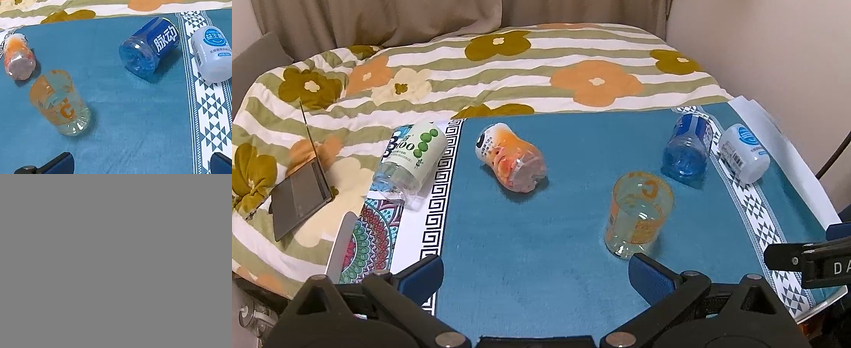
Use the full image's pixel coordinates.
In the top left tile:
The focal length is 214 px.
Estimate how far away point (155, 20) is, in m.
0.329
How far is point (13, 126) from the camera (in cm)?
31.1
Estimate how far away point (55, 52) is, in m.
0.389
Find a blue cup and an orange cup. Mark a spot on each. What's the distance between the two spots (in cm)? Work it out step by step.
Blue cup: at (150, 48), depth ≈ 29.9 cm
Orange cup: at (19, 59), depth ≈ 31.8 cm
Offset in the image plane ≈ 22.2 cm
Depth offset = 31.8 - 29.9 = 1.9 cm
Total distance = sqrt(offset in the image plane^2 + depth offset^2) = sqrt(22.2^2 + 1.9^2) = 22.3 cm
